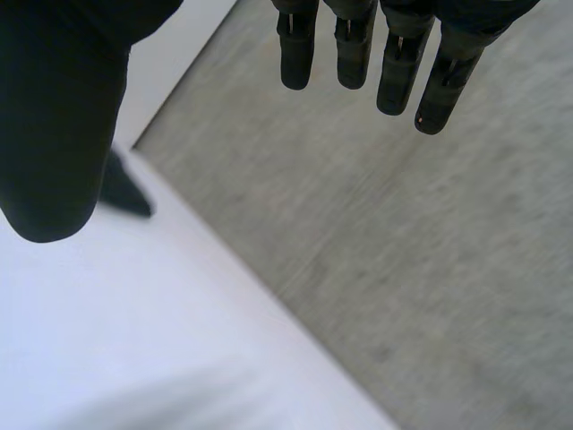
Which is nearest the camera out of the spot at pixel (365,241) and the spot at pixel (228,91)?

the spot at pixel (365,241)

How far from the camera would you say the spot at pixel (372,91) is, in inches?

27.3 inches

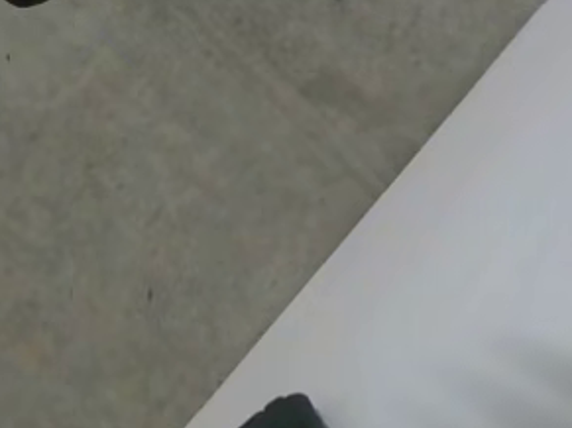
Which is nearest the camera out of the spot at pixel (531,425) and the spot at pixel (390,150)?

the spot at pixel (531,425)

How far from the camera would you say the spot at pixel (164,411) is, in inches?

27.1 inches

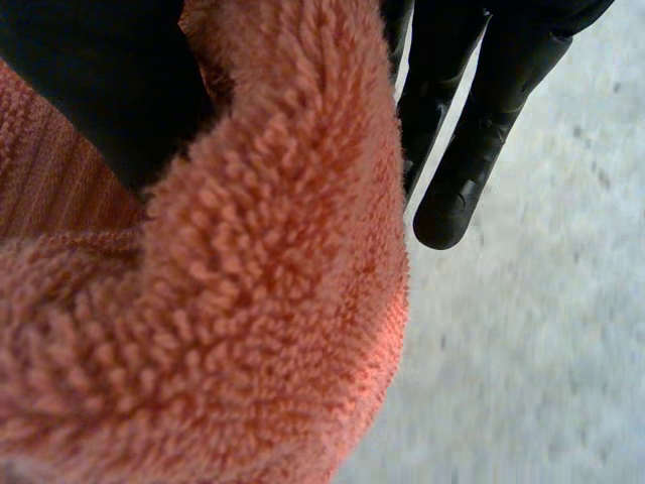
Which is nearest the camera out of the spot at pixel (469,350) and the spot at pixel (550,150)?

the spot at pixel (469,350)

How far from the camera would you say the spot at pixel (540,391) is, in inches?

16.9 inches

